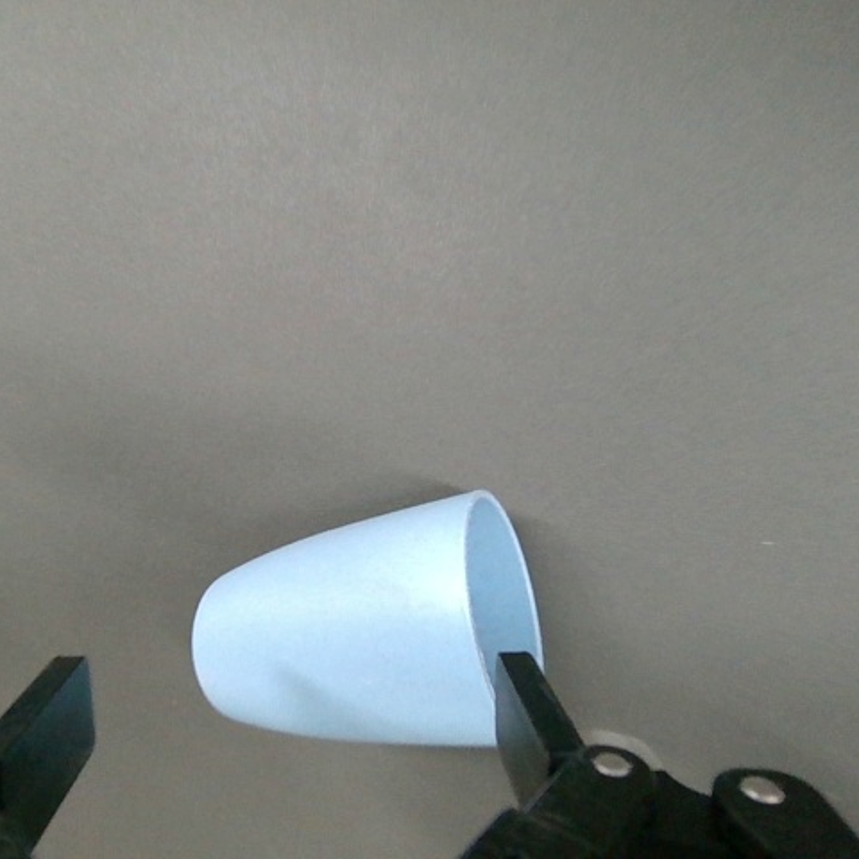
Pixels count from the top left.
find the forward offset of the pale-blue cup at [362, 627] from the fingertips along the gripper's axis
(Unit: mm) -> 32
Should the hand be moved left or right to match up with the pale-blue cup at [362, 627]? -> right
